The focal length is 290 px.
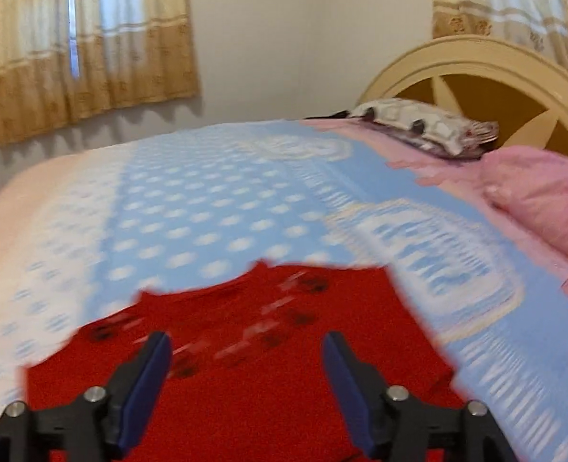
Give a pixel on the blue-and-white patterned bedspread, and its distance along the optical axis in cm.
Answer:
[205, 222], 48.7 cm

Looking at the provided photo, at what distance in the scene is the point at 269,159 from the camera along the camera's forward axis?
2.522 feet

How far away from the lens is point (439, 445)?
2.25 inches

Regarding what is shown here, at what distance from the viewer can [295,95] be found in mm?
2041

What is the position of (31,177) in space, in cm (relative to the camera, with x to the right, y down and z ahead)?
(-92.5, -23.7, 77.5)

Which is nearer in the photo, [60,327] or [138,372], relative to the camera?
[138,372]

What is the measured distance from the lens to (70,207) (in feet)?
1.763

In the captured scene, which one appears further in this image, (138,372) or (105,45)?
(105,45)

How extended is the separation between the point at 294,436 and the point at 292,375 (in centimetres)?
6.2

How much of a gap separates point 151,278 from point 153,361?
312mm

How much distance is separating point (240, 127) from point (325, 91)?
47.07 inches

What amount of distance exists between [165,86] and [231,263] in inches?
67.92

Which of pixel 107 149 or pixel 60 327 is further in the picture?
pixel 107 149

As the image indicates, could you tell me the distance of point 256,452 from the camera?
178 millimetres

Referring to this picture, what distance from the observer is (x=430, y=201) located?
1.966ft

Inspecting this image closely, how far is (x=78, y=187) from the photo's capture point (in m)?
0.623

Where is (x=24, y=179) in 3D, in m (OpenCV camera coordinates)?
(-0.962, -0.232, 0.764)

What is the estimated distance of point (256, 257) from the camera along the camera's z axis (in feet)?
1.336
